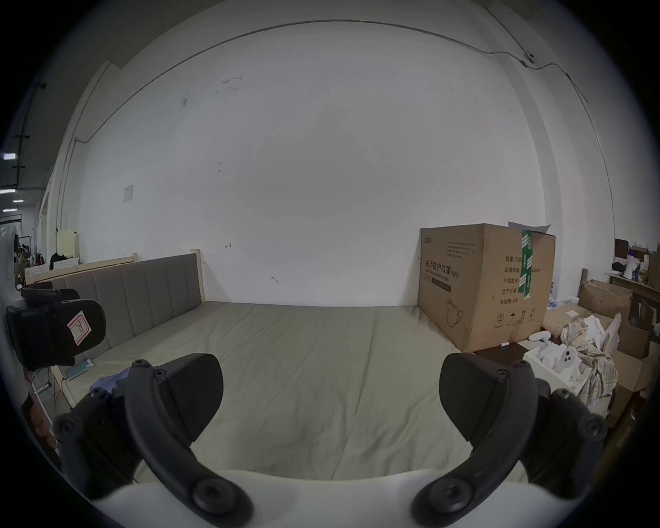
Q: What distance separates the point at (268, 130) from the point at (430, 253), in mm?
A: About 1296 mm.
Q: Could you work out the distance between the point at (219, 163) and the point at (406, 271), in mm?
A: About 1486 mm.
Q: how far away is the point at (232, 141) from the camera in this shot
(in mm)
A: About 1101 mm.
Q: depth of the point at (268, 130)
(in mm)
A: About 1085 mm.
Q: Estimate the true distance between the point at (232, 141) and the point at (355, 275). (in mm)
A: About 1277 mm.
